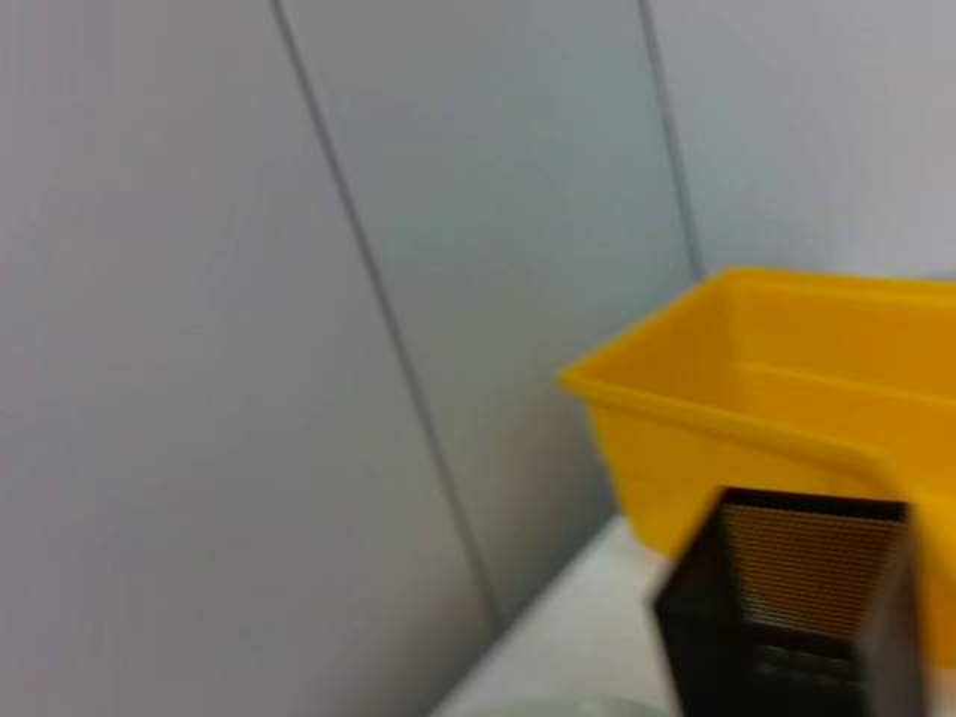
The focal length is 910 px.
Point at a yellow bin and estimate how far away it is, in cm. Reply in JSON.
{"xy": [777, 433], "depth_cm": 37.0}
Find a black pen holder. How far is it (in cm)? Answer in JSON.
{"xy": [792, 613], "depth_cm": 36.8}
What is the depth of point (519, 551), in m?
0.55
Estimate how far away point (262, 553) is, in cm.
40.3
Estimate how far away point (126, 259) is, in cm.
35.1
